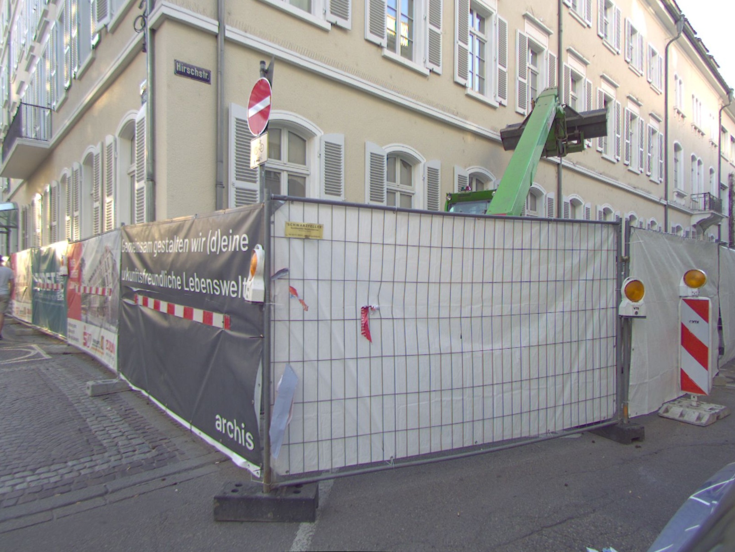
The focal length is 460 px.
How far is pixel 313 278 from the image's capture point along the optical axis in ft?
10.1

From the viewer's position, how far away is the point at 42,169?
44.1ft

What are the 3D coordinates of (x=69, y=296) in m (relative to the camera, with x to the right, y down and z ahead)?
(-5.36, 0.35, 7.89)

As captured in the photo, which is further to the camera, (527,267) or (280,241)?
(527,267)

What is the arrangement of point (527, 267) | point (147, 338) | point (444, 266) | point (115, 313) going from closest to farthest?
point (444, 266) → point (527, 267) → point (147, 338) → point (115, 313)

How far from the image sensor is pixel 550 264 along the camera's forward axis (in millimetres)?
4010

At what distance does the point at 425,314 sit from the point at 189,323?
2011 mm

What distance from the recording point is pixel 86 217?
383 inches

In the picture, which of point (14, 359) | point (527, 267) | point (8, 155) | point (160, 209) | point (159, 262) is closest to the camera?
point (527, 267)

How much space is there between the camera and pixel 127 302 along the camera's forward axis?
524cm

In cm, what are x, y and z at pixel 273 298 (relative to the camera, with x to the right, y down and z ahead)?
(-60, 14, 290)

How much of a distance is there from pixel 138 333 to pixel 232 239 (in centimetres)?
249

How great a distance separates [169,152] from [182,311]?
301cm

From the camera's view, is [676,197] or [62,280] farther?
[676,197]

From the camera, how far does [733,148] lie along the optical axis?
34478mm

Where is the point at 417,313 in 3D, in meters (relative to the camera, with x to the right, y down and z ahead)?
(0.38, 0.27, 3.49)

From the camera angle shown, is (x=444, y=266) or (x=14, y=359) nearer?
(x=444, y=266)

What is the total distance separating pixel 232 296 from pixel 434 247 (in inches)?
60.2

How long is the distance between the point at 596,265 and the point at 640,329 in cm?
79

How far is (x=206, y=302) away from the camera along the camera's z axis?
3.66 metres

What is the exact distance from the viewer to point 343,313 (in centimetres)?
316

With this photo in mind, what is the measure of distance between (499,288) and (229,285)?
7.00ft

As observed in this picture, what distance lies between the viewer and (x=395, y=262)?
132 inches
